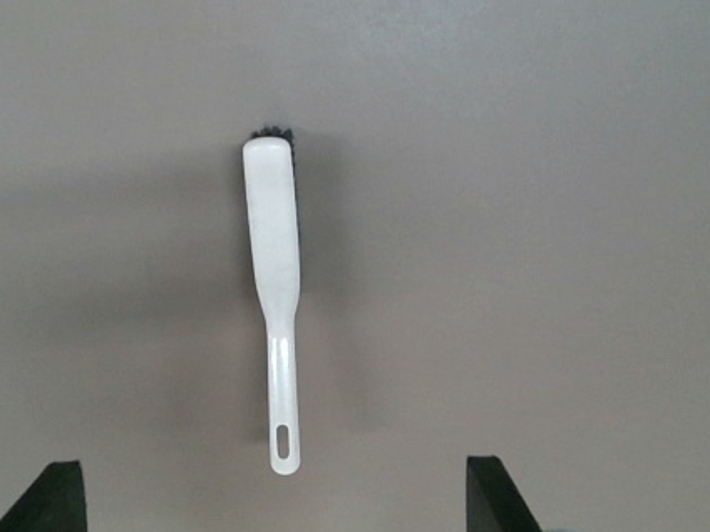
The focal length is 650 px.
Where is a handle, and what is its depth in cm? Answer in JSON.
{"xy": [278, 343], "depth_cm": 55.9}
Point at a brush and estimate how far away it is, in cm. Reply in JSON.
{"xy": [268, 151], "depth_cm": 51.4}
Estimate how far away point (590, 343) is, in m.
0.590
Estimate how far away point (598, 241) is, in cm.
56.7
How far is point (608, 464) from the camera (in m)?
0.619
